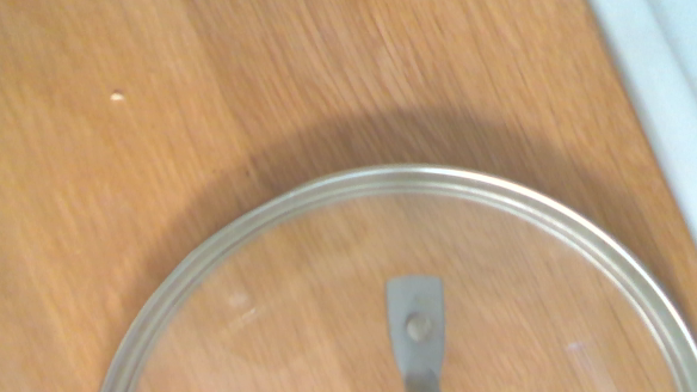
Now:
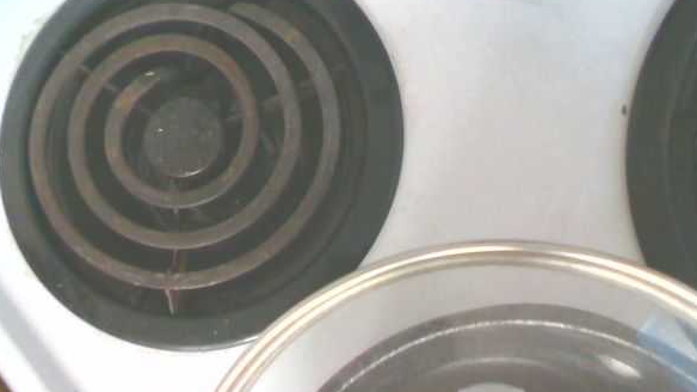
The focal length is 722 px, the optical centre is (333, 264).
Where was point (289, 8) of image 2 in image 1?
out of view
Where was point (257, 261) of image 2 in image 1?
out of view
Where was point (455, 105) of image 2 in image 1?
out of view
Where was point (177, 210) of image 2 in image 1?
out of view
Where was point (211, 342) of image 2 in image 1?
out of view
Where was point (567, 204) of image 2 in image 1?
out of view
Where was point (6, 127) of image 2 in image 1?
out of view
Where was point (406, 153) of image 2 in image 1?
out of view
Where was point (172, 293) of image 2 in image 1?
out of view
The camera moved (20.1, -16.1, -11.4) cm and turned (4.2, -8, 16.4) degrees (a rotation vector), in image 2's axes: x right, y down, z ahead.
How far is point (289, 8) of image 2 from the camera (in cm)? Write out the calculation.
Match in image 1: out of view, so can't triangulate
Depth by eye ≈ 31.8 cm
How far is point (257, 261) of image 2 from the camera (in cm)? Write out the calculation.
Match in image 1: out of view, so can't triangulate
Depth by eye ≈ 30.5 cm
